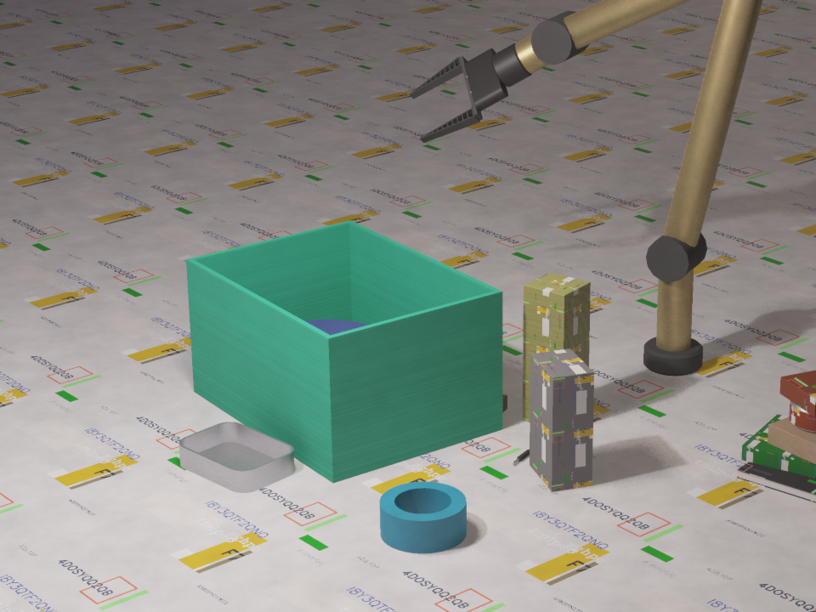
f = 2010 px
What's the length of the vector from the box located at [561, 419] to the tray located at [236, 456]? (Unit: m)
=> 0.49 m.
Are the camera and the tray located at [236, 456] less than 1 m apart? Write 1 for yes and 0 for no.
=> 0
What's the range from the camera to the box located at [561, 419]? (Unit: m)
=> 2.75 m.
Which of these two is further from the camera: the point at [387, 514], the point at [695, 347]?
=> The point at [695, 347].
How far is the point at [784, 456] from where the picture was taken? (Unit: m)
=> 2.80 m.
